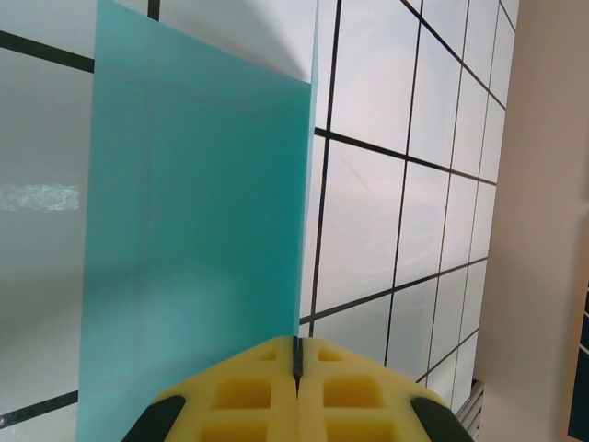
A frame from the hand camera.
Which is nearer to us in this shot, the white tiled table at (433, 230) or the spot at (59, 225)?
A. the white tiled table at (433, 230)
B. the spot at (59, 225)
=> B
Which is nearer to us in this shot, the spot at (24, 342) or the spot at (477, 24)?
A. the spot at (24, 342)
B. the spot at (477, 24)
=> A
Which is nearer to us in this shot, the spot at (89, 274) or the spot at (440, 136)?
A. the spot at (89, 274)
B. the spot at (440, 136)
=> A
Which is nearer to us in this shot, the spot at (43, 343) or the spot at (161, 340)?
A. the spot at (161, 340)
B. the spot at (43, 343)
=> B
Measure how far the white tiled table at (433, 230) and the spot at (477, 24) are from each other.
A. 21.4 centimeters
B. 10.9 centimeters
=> A
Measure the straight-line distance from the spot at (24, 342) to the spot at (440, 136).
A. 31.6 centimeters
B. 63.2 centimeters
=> A
